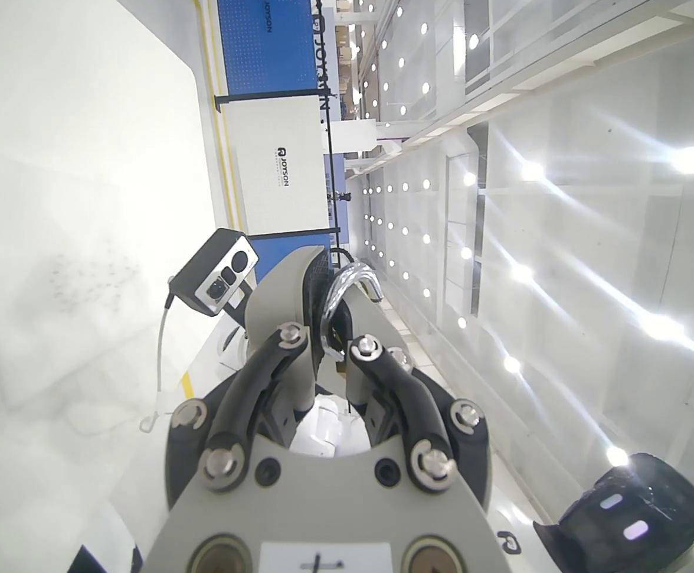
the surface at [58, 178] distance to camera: 25 cm
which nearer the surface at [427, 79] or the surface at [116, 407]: the surface at [116, 407]
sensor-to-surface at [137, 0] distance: 134 cm
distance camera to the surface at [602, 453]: 485 cm
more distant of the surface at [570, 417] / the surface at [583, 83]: the surface at [570, 417]
